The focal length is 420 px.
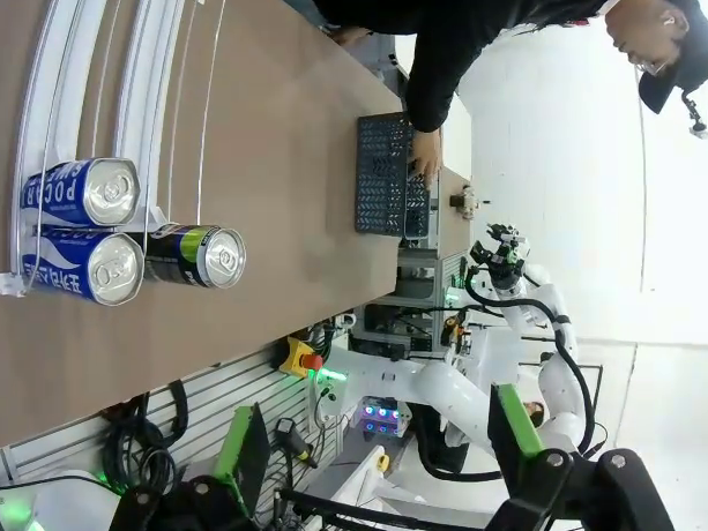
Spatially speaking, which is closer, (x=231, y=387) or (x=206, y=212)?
(x=206, y=212)

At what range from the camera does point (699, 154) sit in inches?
134.86

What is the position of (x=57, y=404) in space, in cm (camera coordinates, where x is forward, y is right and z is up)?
(33.5, -30.6, -13.7)

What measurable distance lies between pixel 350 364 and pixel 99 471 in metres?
0.728

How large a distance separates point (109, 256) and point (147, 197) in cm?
15.3

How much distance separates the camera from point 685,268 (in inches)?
139.19

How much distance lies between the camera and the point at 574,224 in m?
4.147

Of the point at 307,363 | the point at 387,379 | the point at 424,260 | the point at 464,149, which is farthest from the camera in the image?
the point at 464,149

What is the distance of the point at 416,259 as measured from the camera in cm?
290.2

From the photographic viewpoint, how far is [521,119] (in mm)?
4370

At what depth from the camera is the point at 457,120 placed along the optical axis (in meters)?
3.048

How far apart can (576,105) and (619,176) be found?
94.2 centimetres

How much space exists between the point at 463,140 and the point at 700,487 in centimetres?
444.1

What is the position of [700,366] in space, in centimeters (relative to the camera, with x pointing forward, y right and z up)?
(340.4, 385.5, -106.7)

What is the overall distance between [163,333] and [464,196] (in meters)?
2.754

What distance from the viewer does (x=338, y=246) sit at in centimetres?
91.5

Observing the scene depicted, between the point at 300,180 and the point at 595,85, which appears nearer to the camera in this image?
the point at 300,180

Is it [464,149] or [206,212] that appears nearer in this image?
[206,212]

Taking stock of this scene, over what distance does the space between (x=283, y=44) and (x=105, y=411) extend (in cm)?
65.6

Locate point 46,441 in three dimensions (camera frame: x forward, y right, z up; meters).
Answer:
(0.418, -0.417, -0.228)

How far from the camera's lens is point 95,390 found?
1.255 ft

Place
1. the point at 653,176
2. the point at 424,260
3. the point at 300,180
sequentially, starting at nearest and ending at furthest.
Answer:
the point at 300,180
the point at 424,260
the point at 653,176

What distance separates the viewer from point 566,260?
4.196m
